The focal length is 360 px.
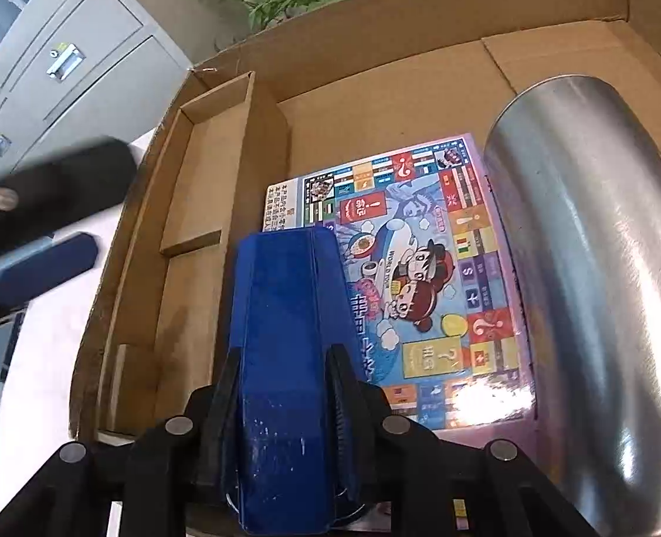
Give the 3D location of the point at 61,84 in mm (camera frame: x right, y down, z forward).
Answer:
(-552, -393, 533)

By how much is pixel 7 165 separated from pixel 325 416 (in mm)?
1179

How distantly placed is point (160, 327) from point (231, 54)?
24.0cm

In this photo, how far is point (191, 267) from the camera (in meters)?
0.221

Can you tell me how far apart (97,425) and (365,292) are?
160 millimetres

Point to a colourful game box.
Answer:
[428, 266]

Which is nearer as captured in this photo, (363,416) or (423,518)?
(423,518)

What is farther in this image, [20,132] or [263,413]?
[20,132]

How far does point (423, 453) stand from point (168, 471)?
5.3 cm

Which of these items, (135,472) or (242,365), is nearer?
(135,472)

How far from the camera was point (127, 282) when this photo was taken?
0.662ft

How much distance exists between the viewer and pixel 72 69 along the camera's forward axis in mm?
506

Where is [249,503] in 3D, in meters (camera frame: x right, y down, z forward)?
(-0.020, 0.064, 0.082)

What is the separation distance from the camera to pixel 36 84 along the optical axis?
509 mm

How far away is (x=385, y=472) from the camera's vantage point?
0.225 ft

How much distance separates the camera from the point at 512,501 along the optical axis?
53 millimetres

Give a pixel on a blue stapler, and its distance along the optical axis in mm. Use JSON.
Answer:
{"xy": [287, 354], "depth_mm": 109}

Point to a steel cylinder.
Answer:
[598,266]

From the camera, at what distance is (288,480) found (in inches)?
3.37

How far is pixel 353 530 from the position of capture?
98mm
